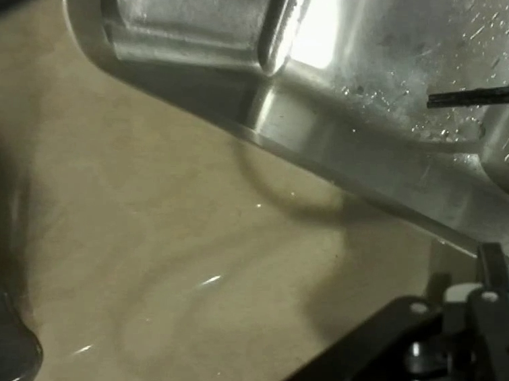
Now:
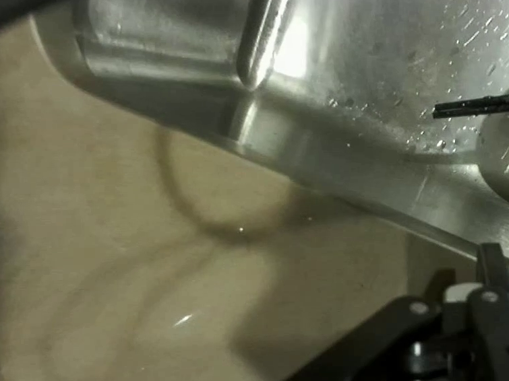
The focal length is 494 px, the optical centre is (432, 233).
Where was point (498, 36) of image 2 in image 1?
[503, 30]
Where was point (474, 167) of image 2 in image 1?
[474, 156]
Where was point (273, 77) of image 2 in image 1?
[290, 64]
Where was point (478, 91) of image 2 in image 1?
[482, 83]
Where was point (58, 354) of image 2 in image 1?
[79, 303]
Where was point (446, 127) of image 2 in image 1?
[450, 117]
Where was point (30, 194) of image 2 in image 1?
[60, 161]
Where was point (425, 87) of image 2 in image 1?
[431, 77]
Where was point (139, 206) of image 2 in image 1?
[149, 175]
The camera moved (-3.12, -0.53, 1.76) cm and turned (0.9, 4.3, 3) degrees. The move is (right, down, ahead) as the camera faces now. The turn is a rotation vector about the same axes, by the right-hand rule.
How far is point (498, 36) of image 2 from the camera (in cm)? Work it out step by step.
In image 1: (503, 30)
Lens distortion: small
With the camera's turn undone = (503, 30) rotated by (-0.9, -4.3, -3) degrees = (455, 38)
Shift in x = 455 - 498 = -43 px
Pixels from centre = 455 - 432 = 23 px
Depth = (focal length * move right - pixels from centre * move ahead) / shift = (494 * (-3.12) - 23 * 1.76) / (-43) = (-1541.28 - 40.48) / (-43) = -1581.76 / (-43) = 36.8 cm
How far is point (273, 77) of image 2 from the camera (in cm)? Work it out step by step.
In image 1: (290, 64)
Lens distortion: small
With the camera's turn undone = (290, 64) rotated by (-0.9, -4.3, -3) degrees = (241, 77)
Shift in x = 241 - 273 = -32 px
Pixels from centre = 241 - 432 = -191 px
Depth = (focal length * move right - pixels from centre * move ahead) / shift = (494 * (-3.12) - (-191) * 1.76) / (-32) = (-1541.28 - (-336.16)) / (-32) = -1205.12 / (-32) = 37.7 cm
